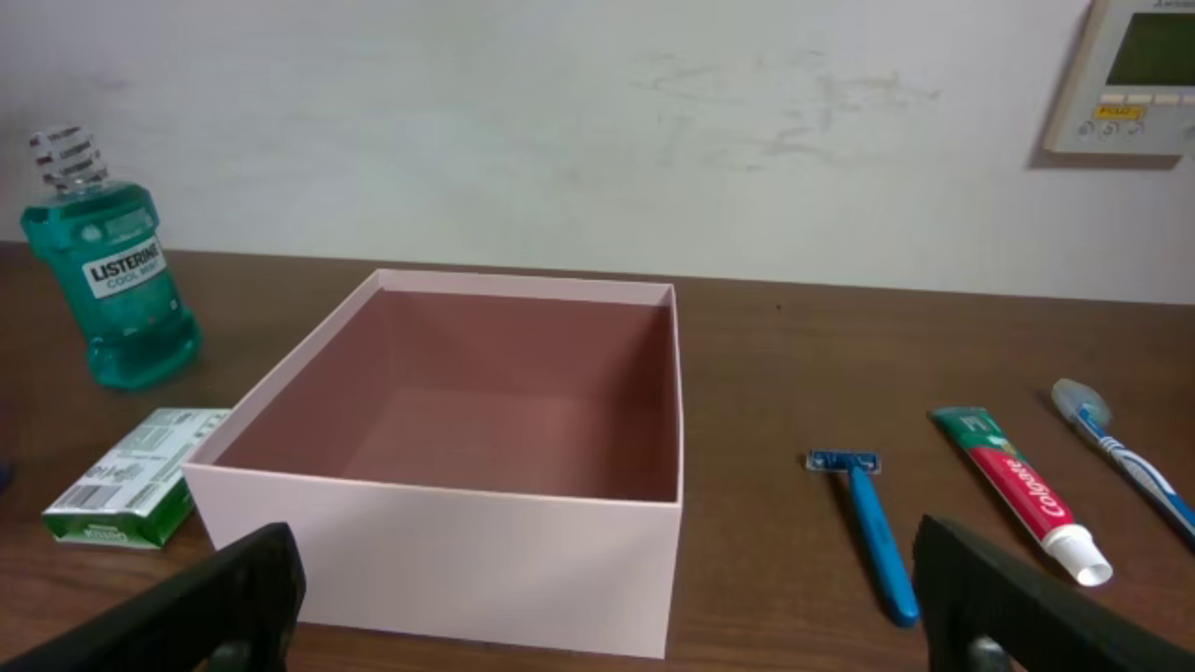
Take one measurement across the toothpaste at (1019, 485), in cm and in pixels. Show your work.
Actual span ≈ 13.9 cm
Opposite edges: (951, 407), (1102, 582)
Span in pixels = √((1102 − 951)² + (582 − 407)²) = 231 px
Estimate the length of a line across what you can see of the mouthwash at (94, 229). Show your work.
Actual span ≈ 17.8 cm
Opposite edges: (48, 130), (165, 378)
Span in pixels = √((165 − 48)² + (378 − 130)²) = 274 px
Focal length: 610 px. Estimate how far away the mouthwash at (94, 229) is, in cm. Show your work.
Distance = focal length × actual span / span in pixels = 610 × 17.8 / 274 = 39.6 cm
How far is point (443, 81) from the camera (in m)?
0.560
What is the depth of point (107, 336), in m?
0.417
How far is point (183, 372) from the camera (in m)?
0.457
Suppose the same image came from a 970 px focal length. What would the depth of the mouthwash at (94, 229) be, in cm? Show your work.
Distance = focal length × actual span / span in pixels = 970 × 17.8 / 274 = 63.0 cm
